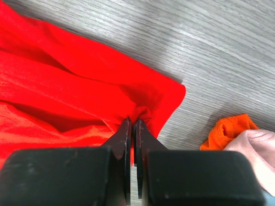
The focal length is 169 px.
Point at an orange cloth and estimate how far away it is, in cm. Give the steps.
Pixel: (227, 129)
Opposite edges: (199, 146), (250, 117)
Apparent span = √((250 − 199)² + (146 − 117)²) = 59 px
Physical span ≈ 6.0 cm
Depth = focal length × physical span ÷ apparent span = 169 × 6.0 ÷ 59 = 17.2 cm
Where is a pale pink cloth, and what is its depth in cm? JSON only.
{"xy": [253, 150], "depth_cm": 13.6}
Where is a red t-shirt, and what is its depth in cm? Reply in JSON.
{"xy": [52, 85], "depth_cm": 14.7}
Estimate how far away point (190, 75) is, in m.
0.15
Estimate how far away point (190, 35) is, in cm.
13.5
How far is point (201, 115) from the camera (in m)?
0.17
